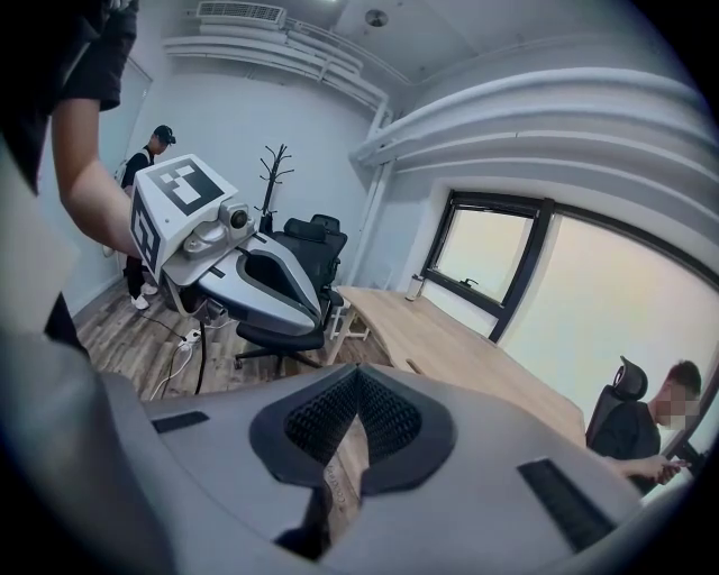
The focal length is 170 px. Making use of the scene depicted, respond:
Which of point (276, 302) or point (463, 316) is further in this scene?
point (463, 316)

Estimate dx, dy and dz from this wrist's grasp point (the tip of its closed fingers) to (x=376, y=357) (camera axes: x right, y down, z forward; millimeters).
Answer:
(154, 697, 1492)

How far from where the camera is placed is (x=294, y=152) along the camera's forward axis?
151.5 cm

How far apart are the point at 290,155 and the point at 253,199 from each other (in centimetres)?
62.0

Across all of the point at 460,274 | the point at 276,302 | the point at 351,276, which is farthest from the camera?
the point at 351,276

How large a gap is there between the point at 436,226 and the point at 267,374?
6.425 ft

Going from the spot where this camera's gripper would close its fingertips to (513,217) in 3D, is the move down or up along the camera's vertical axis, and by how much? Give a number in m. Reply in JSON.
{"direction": "up", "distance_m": 0.557}

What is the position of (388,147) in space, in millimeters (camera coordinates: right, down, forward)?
(257, -1330, 1413)

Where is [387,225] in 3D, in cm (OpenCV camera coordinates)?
(29.7, -68.0, 195.5)

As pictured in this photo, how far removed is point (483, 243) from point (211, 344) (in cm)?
237.1

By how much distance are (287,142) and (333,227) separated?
1105 mm

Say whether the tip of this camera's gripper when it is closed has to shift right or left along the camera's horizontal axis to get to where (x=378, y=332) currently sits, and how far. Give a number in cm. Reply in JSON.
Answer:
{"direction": "right", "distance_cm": 7.4}

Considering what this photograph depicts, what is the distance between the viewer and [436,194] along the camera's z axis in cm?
144.1

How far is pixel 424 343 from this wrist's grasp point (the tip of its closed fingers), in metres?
0.68

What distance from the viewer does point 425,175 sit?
1.48m

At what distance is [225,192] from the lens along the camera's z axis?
4.84 inches

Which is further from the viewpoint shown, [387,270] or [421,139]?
[387,270]

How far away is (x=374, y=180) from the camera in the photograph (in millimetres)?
1987

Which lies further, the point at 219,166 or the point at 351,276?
the point at 351,276

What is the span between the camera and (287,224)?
1257 mm

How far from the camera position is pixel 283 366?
1.17 m

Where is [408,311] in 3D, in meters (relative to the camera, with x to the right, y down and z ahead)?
(0.273, 0.174, 0.975)

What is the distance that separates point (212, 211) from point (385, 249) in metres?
1.87

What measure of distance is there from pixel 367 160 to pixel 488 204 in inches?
56.72

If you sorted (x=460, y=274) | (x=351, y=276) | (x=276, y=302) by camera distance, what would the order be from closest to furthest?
(x=276, y=302)
(x=460, y=274)
(x=351, y=276)

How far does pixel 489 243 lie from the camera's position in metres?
1.20

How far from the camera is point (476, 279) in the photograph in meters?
1.28
